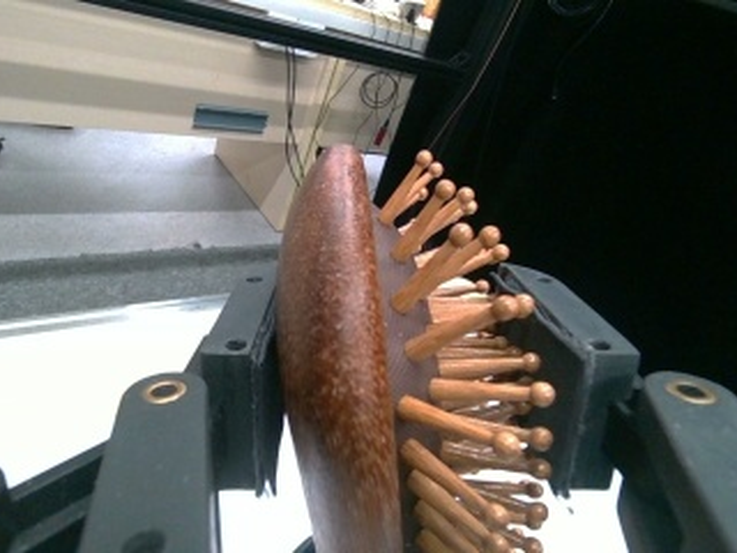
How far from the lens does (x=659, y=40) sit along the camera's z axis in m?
1.11

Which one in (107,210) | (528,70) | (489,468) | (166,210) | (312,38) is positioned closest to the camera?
(489,468)

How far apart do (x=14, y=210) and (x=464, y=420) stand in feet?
5.20

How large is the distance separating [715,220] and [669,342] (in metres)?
0.29

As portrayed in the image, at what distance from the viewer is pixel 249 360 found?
79 millimetres

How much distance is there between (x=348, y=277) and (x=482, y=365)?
0.03 meters

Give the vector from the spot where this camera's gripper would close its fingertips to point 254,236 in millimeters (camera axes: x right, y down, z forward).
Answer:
(-381, -140, 1515)

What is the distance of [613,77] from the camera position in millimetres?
1206

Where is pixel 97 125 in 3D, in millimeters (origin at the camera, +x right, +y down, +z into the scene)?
(-662, -369, 1181)

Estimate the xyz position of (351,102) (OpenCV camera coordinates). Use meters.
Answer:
(-0.056, -0.537, 1.543)

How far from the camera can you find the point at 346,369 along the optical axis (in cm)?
7.1

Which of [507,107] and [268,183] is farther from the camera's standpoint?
[268,183]

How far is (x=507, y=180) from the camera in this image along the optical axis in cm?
143.4

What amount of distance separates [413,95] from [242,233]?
2.267 feet

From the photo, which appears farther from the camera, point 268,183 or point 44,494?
point 268,183

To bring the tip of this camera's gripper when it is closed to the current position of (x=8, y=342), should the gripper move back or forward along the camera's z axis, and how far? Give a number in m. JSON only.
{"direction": "forward", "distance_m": 0.197}

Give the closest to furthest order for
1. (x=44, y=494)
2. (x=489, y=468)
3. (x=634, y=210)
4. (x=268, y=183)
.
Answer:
(x=44, y=494)
(x=489, y=468)
(x=634, y=210)
(x=268, y=183)

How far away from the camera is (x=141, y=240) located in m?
1.40

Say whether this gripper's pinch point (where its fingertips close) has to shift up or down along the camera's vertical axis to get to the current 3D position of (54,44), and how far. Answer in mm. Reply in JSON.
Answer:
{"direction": "up", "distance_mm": 499}

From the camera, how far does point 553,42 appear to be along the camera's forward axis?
49.93 inches

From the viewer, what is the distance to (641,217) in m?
1.20

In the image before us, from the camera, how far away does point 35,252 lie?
48.15 inches

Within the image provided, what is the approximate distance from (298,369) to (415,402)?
2.3cm

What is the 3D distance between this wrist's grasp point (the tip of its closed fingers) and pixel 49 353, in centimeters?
29.4

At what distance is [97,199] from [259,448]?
5.388 feet

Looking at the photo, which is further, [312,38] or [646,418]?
[312,38]

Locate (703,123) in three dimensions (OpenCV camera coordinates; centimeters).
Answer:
(69.4, -31.8, 107.0)
